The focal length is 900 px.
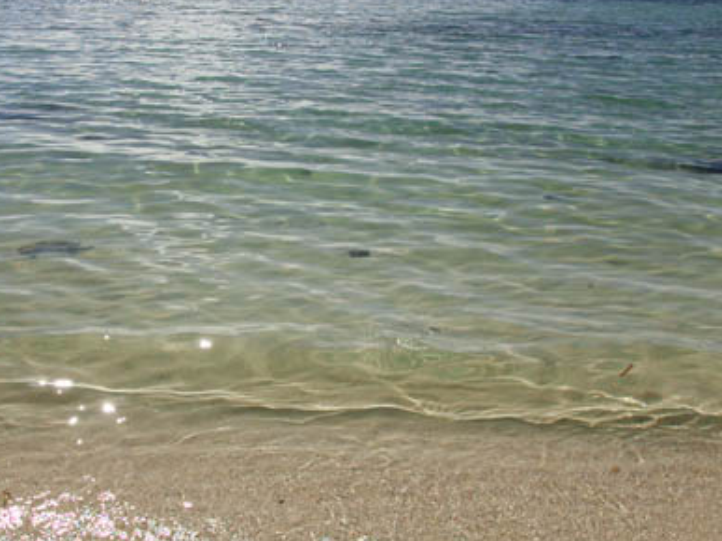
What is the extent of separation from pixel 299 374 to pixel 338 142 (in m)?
7.08

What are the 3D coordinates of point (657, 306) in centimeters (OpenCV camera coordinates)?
(190, 23, 611)

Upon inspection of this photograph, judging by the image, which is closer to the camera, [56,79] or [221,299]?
[221,299]

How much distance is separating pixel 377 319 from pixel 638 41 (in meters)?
28.8

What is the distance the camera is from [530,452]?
4.08 metres

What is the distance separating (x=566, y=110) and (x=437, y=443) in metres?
11.5

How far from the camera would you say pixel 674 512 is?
360 centimetres

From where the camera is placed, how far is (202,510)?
3.42 meters

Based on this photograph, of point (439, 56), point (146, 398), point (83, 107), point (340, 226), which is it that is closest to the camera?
point (146, 398)

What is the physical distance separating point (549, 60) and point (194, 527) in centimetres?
2206

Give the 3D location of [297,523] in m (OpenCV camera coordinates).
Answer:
(-0.25, 0.93, 3.36)

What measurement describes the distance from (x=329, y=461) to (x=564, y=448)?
1063 mm

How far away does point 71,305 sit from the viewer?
5673 millimetres

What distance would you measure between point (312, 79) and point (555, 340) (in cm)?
1411

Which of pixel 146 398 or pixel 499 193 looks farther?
pixel 499 193

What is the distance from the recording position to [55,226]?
7.48 metres

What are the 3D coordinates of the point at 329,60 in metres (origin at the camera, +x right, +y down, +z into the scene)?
(-0.87, -5.40, 23.01)

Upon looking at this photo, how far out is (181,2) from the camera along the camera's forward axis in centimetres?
7699

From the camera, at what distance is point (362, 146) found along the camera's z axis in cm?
1135

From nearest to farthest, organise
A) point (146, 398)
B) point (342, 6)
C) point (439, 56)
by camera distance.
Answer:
point (146, 398) → point (439, 56) → point (342, 6)

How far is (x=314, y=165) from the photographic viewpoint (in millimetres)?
10134

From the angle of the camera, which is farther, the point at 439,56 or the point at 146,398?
the point at 439,56

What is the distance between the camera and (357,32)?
115 feet
